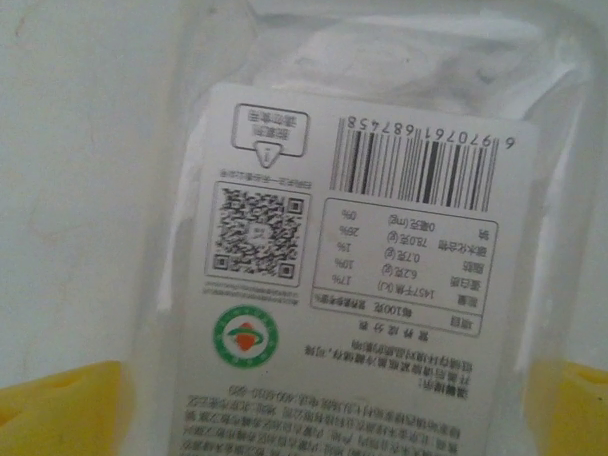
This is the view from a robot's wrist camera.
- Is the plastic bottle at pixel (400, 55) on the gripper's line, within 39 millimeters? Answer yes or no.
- no
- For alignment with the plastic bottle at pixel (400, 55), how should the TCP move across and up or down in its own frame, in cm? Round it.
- You'd move 2 centimeters to the right and 7 centimeters up.
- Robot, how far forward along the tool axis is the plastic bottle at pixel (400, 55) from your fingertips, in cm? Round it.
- 6 centimeters or so.
